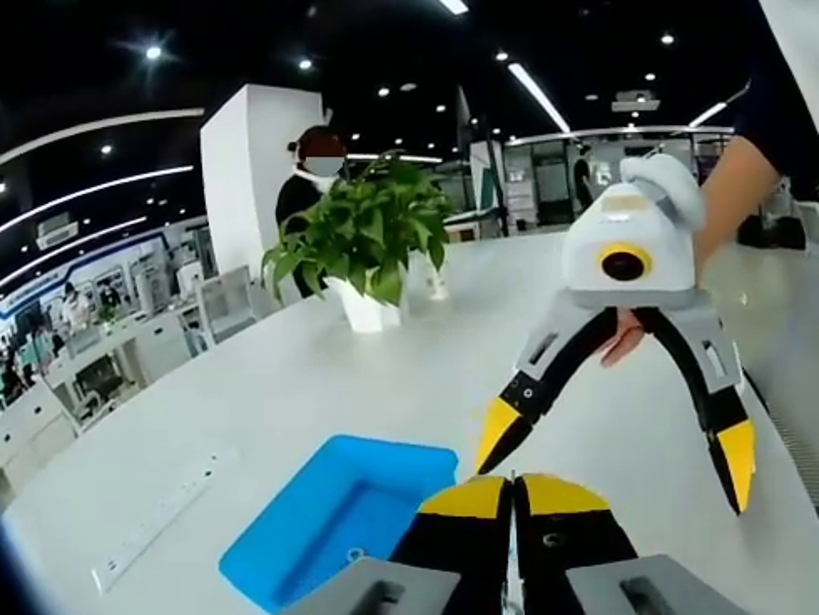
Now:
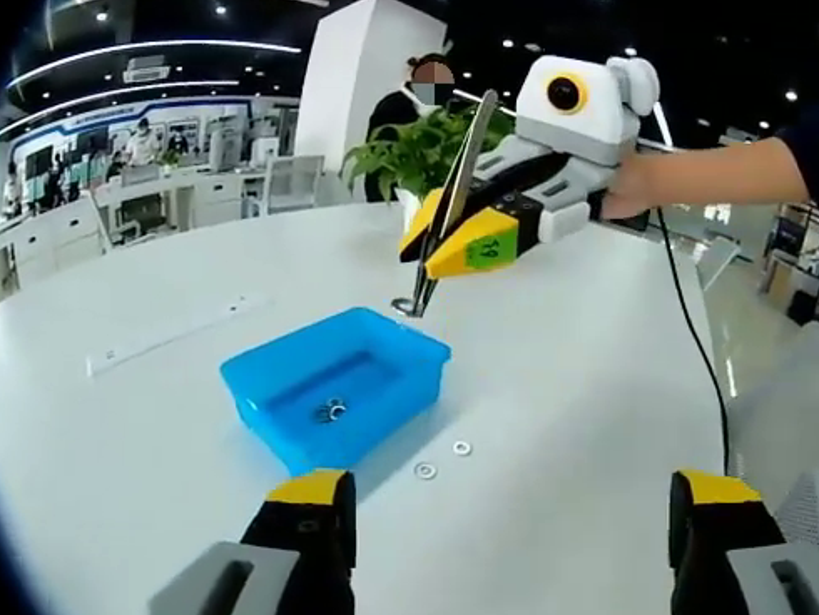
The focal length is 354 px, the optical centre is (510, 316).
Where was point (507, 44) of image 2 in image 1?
[383, 92]
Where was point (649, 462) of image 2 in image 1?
[709, 471]
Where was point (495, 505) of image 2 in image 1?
hidden
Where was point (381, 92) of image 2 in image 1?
[279, 183]
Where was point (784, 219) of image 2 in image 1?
[700, 156]
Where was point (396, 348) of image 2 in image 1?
[395, 467]
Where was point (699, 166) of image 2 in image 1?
moved
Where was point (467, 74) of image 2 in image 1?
[355, 136]
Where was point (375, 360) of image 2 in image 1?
[376, 486]
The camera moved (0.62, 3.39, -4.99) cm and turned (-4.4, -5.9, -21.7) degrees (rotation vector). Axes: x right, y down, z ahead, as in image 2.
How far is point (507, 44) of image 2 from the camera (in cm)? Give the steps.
Match in image 1: (383, 92)
Lens distortion: too large to triangulate
Depth by eye ~ 340.2 cm
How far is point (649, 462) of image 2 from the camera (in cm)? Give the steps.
Match in image 1: (709, 471)
Lens distortion: too large to triangulate
Depth by eye ~ 27.9 cm
